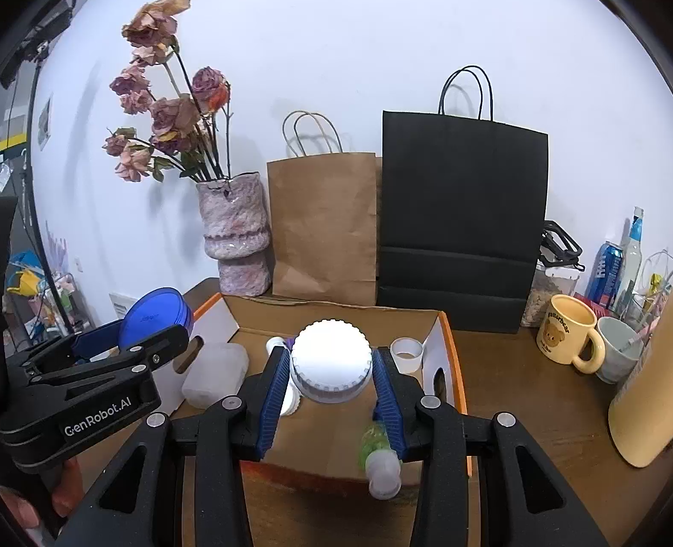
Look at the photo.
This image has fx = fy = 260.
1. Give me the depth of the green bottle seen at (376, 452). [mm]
140 millimetres
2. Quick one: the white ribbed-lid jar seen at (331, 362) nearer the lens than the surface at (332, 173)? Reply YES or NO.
YES
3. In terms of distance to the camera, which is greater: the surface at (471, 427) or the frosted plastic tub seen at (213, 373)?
The frosted plastic tub seen at (213, 373)
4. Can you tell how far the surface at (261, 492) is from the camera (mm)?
169 millimetres
